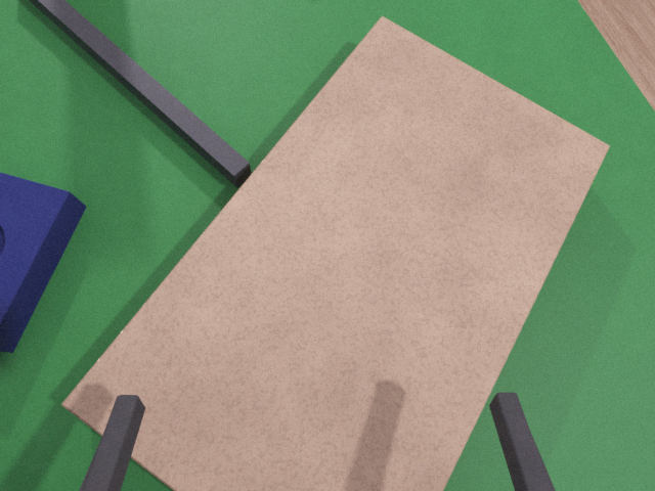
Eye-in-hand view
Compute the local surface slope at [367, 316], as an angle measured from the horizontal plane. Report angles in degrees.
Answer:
Approximately 0 degrees.
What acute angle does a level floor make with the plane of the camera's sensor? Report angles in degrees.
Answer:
Approximately 19 degrees.
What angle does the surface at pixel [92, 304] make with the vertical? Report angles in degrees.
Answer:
Approximately 90 degrees.
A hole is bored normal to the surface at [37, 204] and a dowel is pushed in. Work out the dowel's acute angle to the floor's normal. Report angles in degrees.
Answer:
Approximately 0 degrees.
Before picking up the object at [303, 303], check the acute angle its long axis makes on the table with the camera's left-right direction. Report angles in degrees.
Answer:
Approximately 57 degrees.
